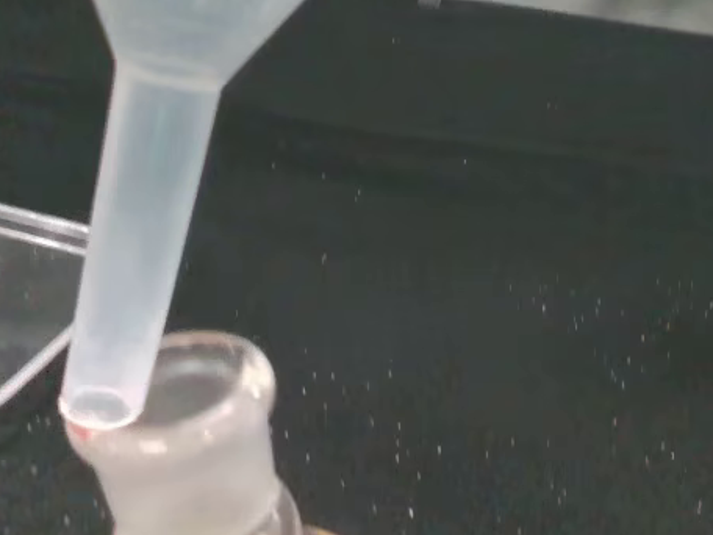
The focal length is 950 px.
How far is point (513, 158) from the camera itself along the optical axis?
0.47 meters

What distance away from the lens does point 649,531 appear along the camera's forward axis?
0.25 meters

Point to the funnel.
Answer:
(188, 32)

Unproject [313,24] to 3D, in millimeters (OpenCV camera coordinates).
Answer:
(-29, -165, 643)

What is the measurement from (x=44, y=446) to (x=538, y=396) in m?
0.14

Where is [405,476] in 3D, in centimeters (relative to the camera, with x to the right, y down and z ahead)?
(1.3, 5.6, 25.6)

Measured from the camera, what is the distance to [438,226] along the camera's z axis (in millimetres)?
392

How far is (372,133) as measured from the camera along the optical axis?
18.68 inches

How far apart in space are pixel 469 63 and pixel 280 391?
1.242 feet

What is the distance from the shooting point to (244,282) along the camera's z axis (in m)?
0.33

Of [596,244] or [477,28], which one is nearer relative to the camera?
[596,244]

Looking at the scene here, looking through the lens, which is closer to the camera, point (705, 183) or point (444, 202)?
point (444, 202)

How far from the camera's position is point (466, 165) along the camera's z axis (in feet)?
1.49

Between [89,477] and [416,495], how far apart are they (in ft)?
0.27

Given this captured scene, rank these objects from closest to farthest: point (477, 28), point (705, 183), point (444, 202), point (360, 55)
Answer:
point (444, 202)
point (705, 183)
point (360, 55)
point (477, 28)

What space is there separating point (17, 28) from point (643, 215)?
0.36 m

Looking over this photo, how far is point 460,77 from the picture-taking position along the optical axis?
0.58 meters

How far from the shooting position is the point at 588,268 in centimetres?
37.4
